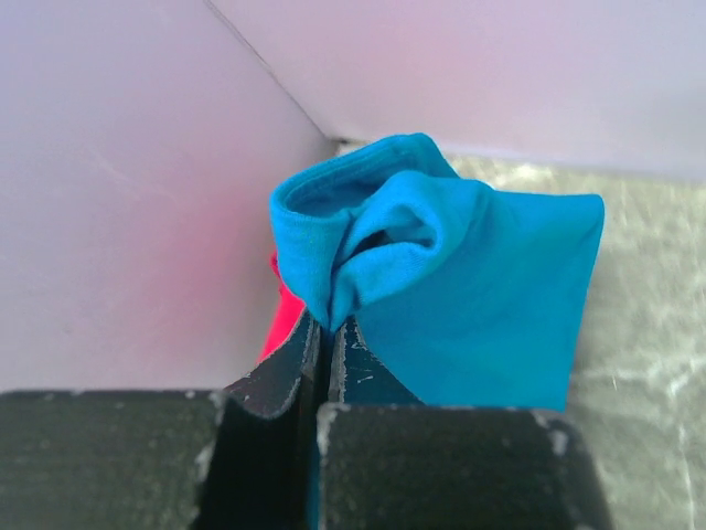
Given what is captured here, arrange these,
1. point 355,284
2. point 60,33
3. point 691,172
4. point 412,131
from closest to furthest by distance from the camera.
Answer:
point 355,284 → point 60,33 → point 691,172 → point 412,131

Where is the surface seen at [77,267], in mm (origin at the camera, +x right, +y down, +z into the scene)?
(-194, 0, 303)

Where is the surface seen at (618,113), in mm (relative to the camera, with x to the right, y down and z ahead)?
(185, -107, 295)

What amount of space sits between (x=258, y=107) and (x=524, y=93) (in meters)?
0.240

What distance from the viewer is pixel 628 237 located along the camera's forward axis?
13.30 inches

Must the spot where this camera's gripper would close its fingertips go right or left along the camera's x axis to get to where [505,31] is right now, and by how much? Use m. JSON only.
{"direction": "right", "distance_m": 0.100}

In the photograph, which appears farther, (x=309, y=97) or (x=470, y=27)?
(x=309, y=97)

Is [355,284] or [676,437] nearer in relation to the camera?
[355,284]

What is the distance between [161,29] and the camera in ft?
1.033

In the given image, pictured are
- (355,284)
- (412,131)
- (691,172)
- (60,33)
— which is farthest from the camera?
(412,131)

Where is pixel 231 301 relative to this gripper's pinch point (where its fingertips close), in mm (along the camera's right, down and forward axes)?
(-117, 17, 291)

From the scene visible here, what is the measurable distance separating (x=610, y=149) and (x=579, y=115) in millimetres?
52

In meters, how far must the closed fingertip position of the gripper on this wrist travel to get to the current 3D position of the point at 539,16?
0.215

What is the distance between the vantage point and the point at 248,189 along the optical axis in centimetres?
42.6

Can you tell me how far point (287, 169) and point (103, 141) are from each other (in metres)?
0.201

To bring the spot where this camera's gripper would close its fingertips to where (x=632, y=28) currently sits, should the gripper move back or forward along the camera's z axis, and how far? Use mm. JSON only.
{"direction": "forward", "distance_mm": 78}

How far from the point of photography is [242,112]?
0.398m

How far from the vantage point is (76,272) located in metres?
0.303

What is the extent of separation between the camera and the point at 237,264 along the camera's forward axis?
1.432ft

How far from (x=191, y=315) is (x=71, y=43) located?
22.9 cm

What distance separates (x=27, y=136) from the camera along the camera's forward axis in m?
0.259

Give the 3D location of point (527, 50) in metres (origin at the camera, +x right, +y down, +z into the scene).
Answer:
(0.111, -0.137, 0.269)

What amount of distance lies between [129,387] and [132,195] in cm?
16.0

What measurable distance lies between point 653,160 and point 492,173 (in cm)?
12.4

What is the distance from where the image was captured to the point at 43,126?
0.265 meters

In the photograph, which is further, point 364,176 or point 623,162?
point 623,162

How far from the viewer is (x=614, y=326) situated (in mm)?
327
